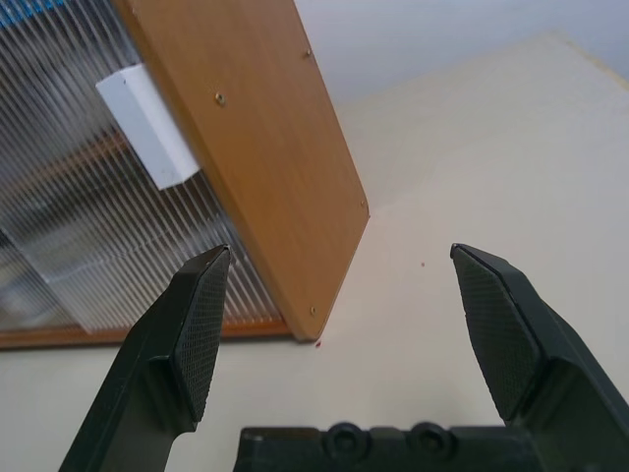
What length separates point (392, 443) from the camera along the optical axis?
0.060 meters

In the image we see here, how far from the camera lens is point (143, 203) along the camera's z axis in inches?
8.00

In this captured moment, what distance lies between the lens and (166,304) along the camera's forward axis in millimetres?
77

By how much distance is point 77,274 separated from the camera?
25.2 centimetres

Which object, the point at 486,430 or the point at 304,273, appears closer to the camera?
the point at 486,430

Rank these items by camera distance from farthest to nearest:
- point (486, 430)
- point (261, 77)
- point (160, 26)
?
1. point (261, 77)
2. point (160, 26)
3. point (486, 430)

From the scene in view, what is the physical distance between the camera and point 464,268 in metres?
0.101

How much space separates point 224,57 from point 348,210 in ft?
0.477

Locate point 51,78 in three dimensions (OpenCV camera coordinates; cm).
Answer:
(-11.9, -7.2, 17.8)

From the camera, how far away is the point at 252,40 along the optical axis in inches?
8.22

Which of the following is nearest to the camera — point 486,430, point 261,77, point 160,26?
point 486,430

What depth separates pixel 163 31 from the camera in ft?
0.501

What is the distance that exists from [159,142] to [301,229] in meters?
0.096

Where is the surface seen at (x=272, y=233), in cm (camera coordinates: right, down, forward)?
(-1.9, 0.0, 20.2)

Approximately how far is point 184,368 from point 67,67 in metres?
0.167

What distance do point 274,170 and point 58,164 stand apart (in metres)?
0.115

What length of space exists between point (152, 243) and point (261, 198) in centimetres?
7.1

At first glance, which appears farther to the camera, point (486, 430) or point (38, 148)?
point (38, 148)

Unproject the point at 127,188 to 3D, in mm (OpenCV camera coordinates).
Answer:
(-95, -24, 201)

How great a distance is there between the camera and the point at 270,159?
0.210 metres

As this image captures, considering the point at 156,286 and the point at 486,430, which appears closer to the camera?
the point at 486,430

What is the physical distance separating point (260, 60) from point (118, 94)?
8.6 centimetres

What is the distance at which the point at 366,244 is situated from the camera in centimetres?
29.8
